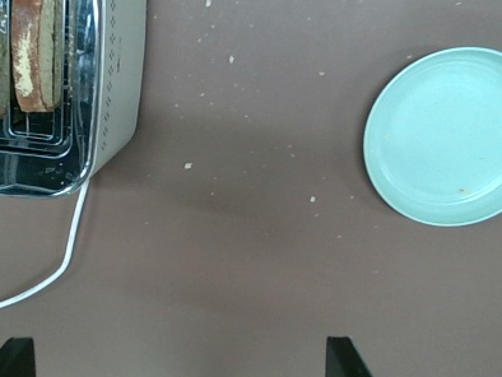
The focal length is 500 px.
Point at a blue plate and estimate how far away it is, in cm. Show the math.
Pixel: (459, 130)
Edges: (458, 49), (458, 224)
Size in pixels = 224 - 49 = 175 px
True size ≈ 19.7 cm
Distance from the camera = focal length * true size / size in pixels = 500 * 19.7 / 175 = 56.3 cm
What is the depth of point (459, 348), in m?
0.617
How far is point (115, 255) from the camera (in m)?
0.619
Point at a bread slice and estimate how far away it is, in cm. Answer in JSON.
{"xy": [35, 3], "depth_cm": 33.2}
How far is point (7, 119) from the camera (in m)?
0.397
